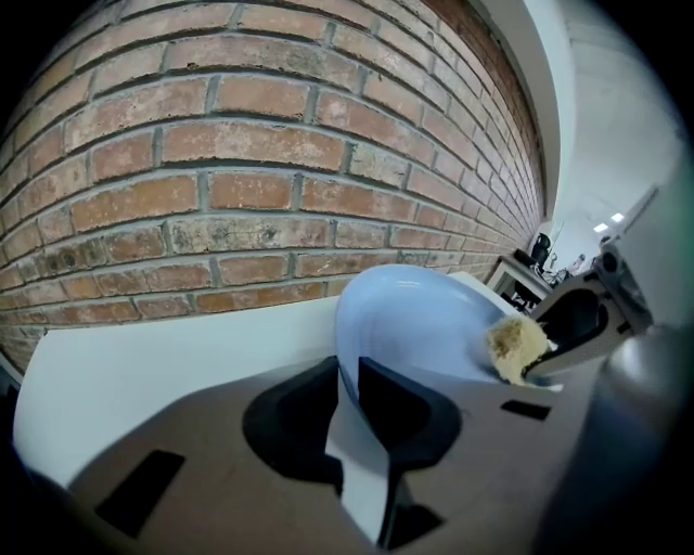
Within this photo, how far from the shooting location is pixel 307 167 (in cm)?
19.4

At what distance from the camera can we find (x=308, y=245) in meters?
0.263

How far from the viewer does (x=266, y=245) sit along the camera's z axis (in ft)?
0.760

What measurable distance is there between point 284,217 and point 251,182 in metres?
0.066

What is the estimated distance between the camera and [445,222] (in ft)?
1.279

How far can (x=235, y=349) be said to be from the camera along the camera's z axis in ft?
0.402

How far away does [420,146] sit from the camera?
237mm

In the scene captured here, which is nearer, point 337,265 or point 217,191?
point 217,191

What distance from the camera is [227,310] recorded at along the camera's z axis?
26.1 cm

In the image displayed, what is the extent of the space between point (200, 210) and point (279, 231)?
11.3cm

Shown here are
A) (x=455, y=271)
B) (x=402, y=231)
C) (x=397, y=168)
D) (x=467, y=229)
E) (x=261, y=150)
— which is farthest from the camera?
(x=455, y=271)

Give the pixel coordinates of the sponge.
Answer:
(517, 346)

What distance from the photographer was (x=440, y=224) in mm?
387

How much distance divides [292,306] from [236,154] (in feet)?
0.642

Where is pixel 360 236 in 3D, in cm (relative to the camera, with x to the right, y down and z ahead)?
(2.7, -7.7, 30.0)

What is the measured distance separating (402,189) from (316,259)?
8.23 inches

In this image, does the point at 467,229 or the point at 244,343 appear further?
the point at 467,229

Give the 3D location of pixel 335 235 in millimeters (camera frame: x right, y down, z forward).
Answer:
(-18, -73, 276)
